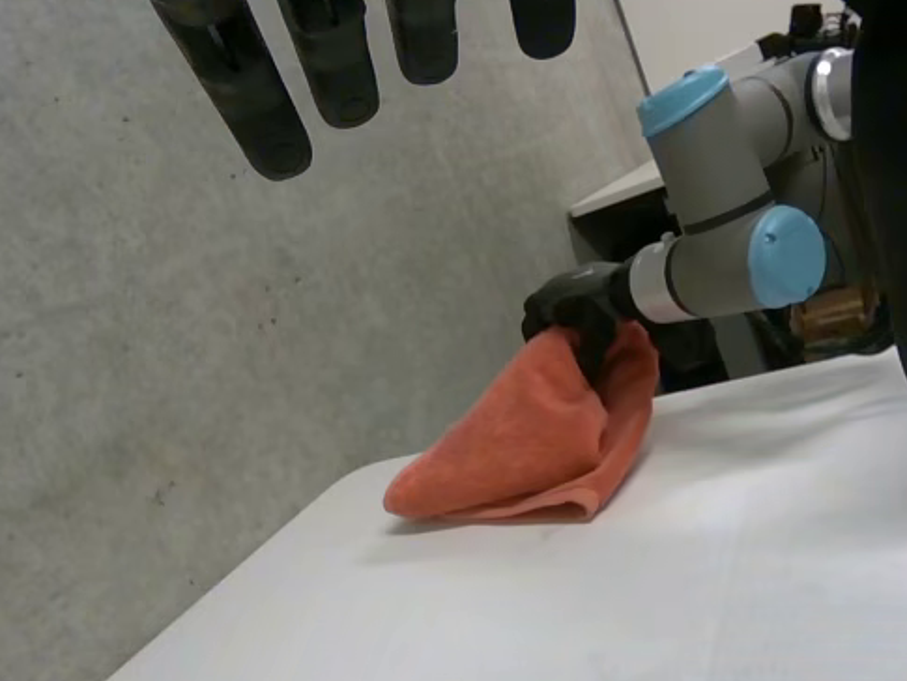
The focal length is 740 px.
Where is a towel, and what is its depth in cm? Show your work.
Position in the image: (547, 448)
Endpoints: (473, 519), (647, 339)
Apparent size = √((647 - 473)² + (519 - 339)²) = 250 px
Physical size ≈ 21.3 cm
Distance = focal length · physical size / apparent size = 740 · 21.3 / 250 = 63.0 cm
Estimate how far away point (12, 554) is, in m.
0.583
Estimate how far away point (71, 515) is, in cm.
62.9
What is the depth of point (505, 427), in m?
0.606
